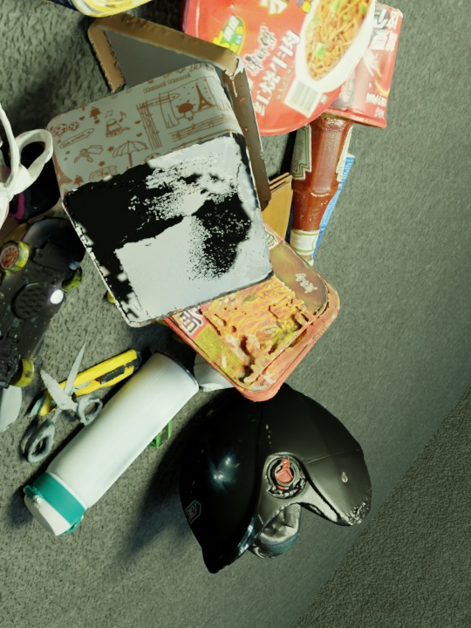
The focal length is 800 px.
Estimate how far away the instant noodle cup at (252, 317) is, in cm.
85.3
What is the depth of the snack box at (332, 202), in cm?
103.6
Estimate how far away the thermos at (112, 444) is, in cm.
87.2
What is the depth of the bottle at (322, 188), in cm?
95.6
